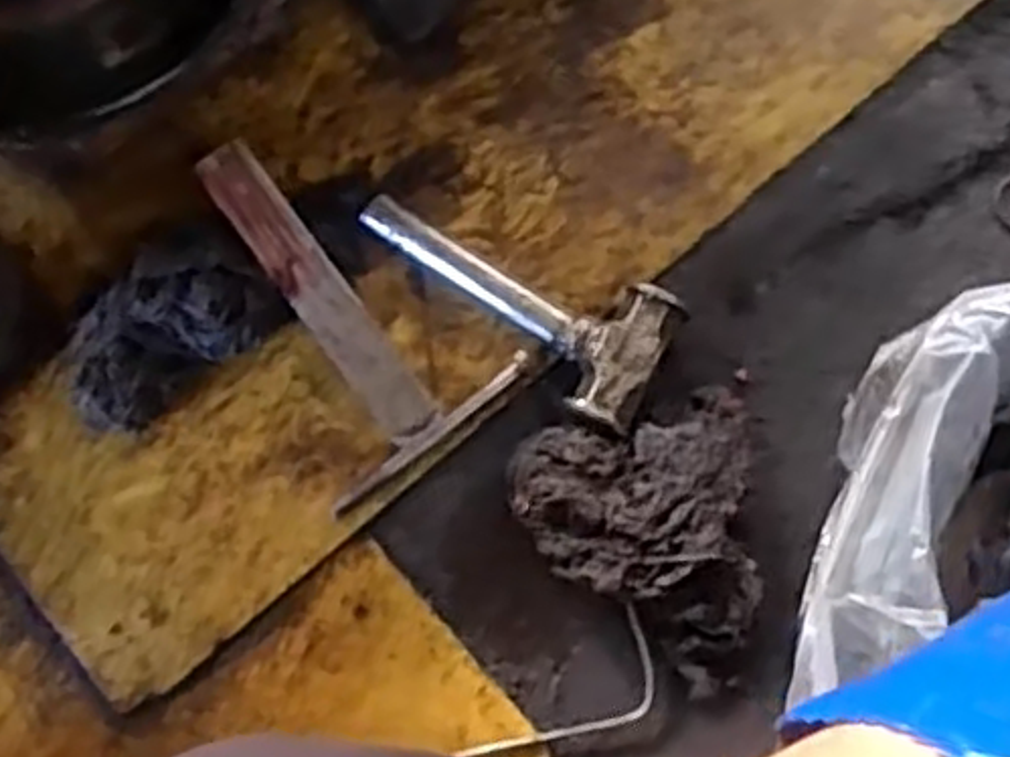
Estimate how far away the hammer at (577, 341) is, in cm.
76.2
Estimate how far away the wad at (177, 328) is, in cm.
75.3
